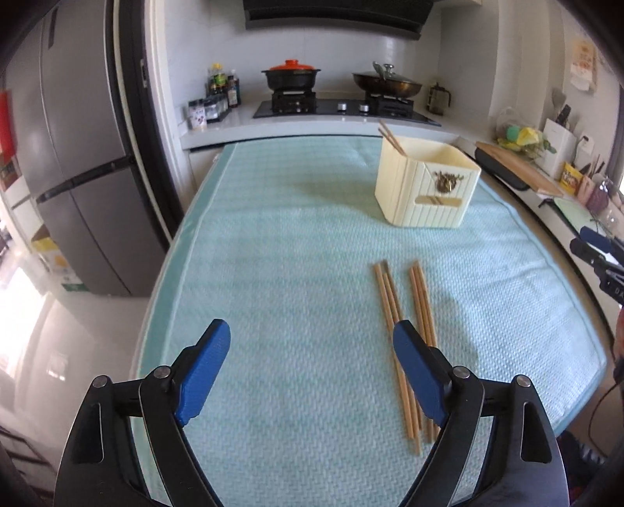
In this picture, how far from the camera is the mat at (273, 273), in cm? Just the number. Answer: 31.9
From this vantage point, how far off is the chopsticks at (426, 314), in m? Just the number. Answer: 0.265
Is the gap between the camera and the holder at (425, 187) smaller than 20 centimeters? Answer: nope
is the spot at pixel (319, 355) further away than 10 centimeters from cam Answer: yep
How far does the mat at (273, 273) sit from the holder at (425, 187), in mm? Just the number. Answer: 261
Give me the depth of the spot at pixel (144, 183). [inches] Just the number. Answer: 26.7
